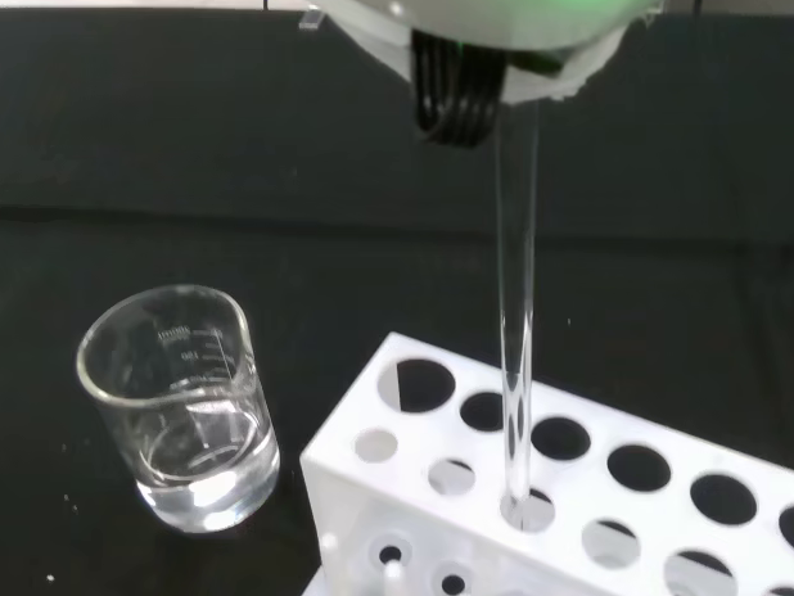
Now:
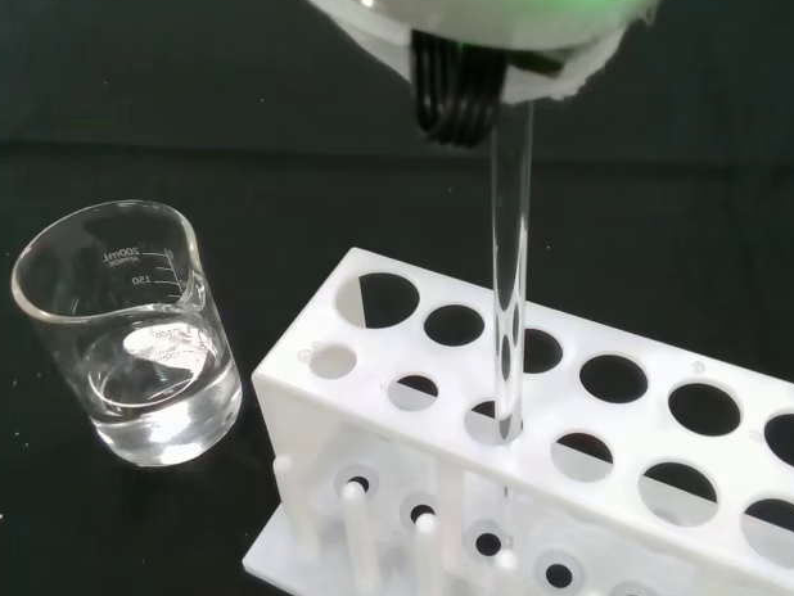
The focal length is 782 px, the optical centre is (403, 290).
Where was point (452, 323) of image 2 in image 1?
[486, 408]
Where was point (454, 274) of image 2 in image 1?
[479, 346]
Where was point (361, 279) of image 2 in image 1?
[399, 364]
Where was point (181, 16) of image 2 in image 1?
[217, 85]
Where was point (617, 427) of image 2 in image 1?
[643, 515]
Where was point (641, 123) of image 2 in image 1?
[656, 200]
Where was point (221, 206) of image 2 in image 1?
[257, 274]
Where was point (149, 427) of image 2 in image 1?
[195, 496]
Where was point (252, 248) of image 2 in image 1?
[287, 317]
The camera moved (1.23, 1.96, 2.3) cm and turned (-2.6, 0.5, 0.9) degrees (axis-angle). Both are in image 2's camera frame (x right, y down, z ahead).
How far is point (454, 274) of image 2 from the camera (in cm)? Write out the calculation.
Match in image 1: (479, 346)
Lens distortion: small
Without the rotation = (479, 346) rotated by (2.6, -0.5, -0.9) degrees = (473, 309)
Disparity in y = 309 - 274 = 35 px
Pixels from centre = 309 - 290 = 19 px
Depth = (focal length * move down - pixels from centre * move ahead) / disparity = (782 * 1.96 - 19 * 2.3) / 35 = (1532.72 - 43.7) / 35 = 1489.02 / 35 = 42.5 cm
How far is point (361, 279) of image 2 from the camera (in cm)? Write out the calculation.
Match in image 1: (399, 364)
Lens distortion: small
Without the rotation = (399, 364) rotated by (2.6, -0.5, -0.9) degrees = (393, 328)
Disparity in y = 328 - 279 = 49 px
Pixels from centre = 328 - 290 = 38 px
Depth = (focal length * move down - pixels from centre * move ahead) / disparity = (782 * 1.96 - 38 * 2.3) / 49 = (1532.72 - 87.4) / 49 = 1445.32 / 49 = 29.5 cm
